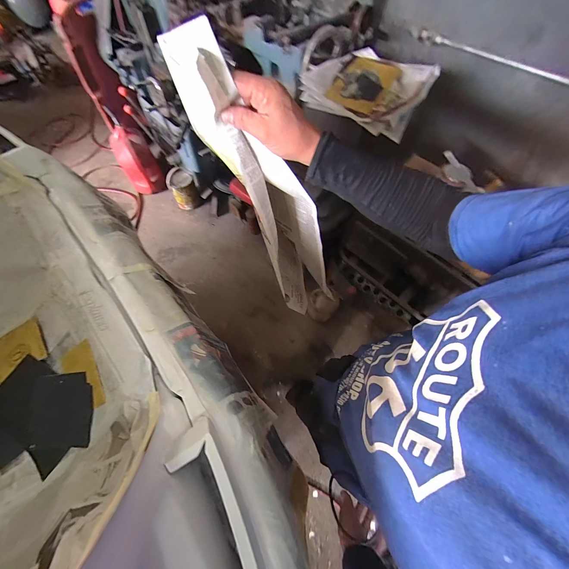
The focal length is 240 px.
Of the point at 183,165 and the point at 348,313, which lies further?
the point at 183,165

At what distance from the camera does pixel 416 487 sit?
0.547 feet

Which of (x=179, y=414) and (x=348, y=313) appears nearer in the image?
(x=179, y=414)

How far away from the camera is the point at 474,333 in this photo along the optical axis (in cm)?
19.9

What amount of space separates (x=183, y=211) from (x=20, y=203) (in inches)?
46.22

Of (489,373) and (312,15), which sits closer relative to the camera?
(489,373)

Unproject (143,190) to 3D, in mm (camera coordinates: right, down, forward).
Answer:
(-1051, -701, 1824)

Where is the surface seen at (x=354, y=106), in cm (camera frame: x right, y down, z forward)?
(19.6, -49.7, 68.4)

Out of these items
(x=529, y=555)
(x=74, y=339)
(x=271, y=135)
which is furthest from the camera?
(x=74, y=339)

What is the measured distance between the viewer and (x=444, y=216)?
34.2 centimetres

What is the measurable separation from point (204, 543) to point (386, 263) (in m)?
1.154

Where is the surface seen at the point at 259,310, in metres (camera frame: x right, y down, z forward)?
(-0.149, 0.151, 1.446)

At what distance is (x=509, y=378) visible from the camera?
0.156m

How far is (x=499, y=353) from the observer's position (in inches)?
6.68

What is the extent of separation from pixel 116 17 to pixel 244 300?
1.620 meters

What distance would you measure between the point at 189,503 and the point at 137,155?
1972 millimetres

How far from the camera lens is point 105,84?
1.551 m

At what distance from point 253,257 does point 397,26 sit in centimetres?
129.9

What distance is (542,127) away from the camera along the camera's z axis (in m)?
0.937

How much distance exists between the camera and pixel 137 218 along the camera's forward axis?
5.565 feet

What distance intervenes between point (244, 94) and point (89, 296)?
0.501 meters

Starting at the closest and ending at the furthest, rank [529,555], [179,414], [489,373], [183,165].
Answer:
[529,555]
[489,373]
[179,414]
[183,165]

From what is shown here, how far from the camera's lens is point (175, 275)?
1.573 m
